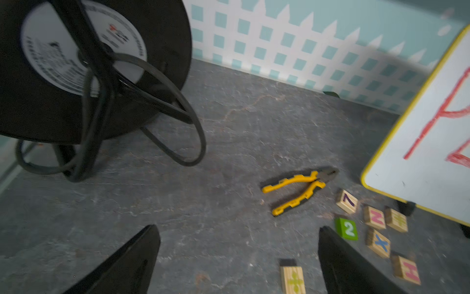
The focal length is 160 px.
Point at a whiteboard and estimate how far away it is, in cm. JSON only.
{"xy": [417, 169], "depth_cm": 30.2}
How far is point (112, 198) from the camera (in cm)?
25.4
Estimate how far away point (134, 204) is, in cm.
25.6
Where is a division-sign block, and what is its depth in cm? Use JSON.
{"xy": [374, 219], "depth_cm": 30.7}
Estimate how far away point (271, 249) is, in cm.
26.2
